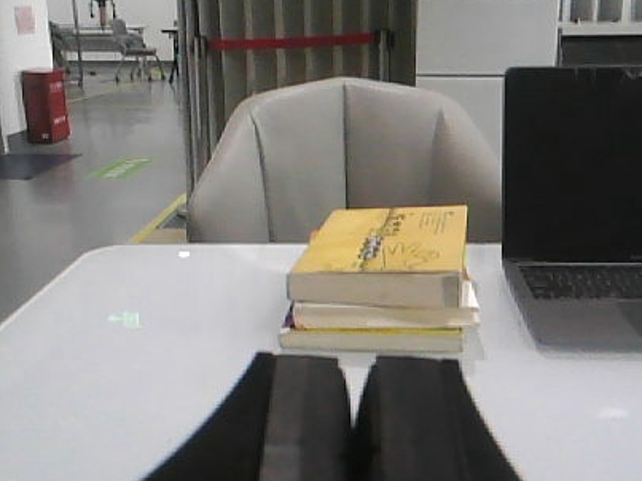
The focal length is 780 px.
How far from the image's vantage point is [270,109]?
1187 millimetres

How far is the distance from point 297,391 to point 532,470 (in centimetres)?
41.2

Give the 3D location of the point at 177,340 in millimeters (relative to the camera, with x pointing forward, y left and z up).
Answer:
(688, 124, -87)

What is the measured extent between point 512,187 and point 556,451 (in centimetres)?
38.3

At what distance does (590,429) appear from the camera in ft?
1.71

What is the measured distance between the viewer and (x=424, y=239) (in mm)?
714

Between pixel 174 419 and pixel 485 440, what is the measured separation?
48.6 centimetres

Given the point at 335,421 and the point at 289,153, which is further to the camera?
the point at 289,153

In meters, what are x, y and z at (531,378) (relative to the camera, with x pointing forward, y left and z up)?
(0.596, -0.162, -0.106)

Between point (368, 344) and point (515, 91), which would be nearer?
point (368, 344)

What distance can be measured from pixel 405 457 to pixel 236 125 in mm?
1119

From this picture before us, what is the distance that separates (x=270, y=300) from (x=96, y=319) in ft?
0.53

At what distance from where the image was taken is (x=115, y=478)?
0.49 meters

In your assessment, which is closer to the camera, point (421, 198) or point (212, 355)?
point (212, 355)

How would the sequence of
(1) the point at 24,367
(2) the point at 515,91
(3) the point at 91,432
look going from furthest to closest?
(2) the point at 515,91 → (1) the point at 24,367 → (3) the point at 91,432

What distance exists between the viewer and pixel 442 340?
640 millimetres

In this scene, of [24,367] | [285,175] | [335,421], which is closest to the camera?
[335,421]

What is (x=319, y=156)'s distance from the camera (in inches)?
47.63

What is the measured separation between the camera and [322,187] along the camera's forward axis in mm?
1211

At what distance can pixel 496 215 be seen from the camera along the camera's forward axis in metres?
1.10

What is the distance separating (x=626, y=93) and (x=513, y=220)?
174 mm

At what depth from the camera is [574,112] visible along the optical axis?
80.6 centimetres

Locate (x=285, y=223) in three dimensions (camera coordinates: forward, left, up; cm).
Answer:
(118.7, 5.3, 2.5)
